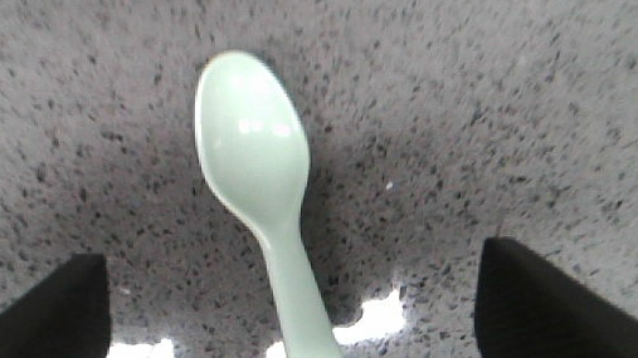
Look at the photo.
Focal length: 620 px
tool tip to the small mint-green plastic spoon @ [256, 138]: 0.084 m
